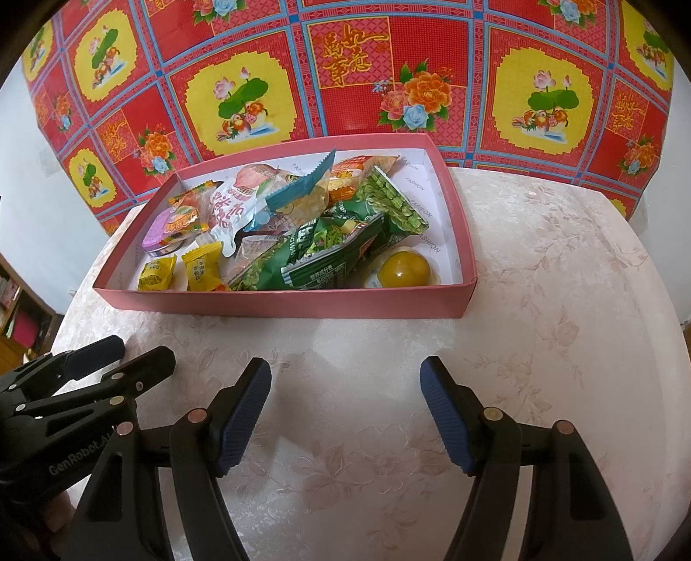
The camera is separated from the shallow pink box near (285, 302) by 13.0 cm.
The yellow jelly cup near (405, 270) is at a depth of 13.8 cm.
Pixel (482, 199) sits 19.6 cm from the camera.
The 3D distance between pixel (335, 478) and the yellow jelly cup near (405, 270) comes to 10.8 cm.
Going straight from pixel (283, 312) to the shallow pink box near (285, 302) covers 1.3 cm.
The difference in camera distance, pixel (338, 230) minus pixel (255, 394), is 2.8 cm.
